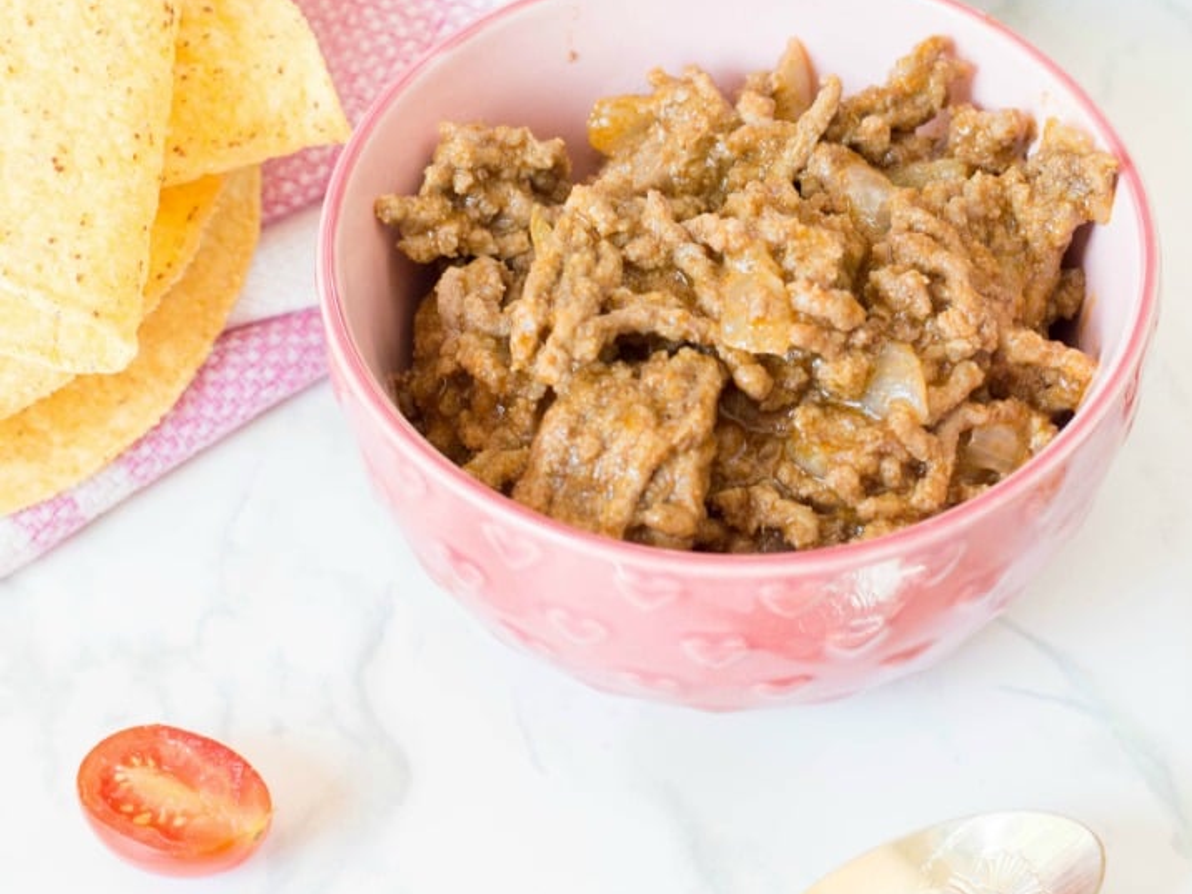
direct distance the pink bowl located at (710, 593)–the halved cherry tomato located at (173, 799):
9.4 centimetres
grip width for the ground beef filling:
10.1 centimetres
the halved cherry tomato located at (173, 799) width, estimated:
2.1 centimetres
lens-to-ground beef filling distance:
48.2 centimetres
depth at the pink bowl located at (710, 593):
45.1 centimetres
